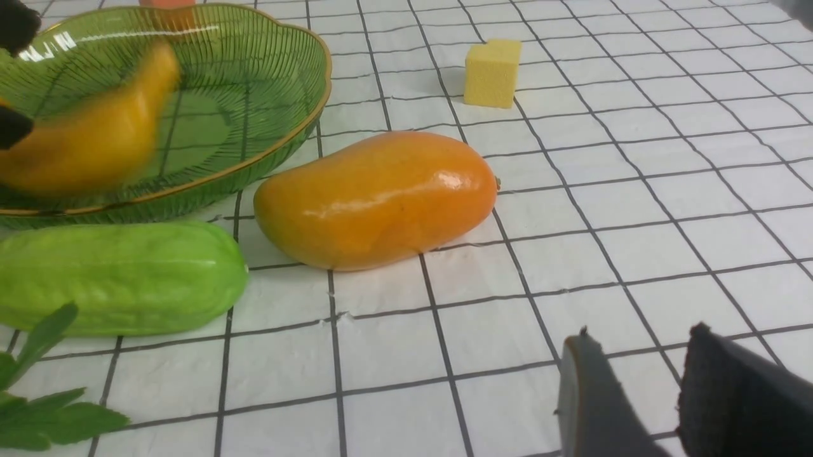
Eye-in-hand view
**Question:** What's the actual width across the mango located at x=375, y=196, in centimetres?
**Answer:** Best guess: 6.3 centimetres.

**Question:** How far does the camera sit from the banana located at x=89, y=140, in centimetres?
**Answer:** 31.6 centimetres or so.

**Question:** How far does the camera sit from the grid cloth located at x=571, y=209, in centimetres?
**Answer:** 33.3 centimetres from the camera.

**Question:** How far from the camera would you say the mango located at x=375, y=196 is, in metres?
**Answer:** It's 0.267 metres away.

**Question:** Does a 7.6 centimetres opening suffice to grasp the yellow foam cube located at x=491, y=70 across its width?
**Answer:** Yes

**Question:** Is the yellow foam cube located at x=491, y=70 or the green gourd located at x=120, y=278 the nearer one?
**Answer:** The green gourd is closer.

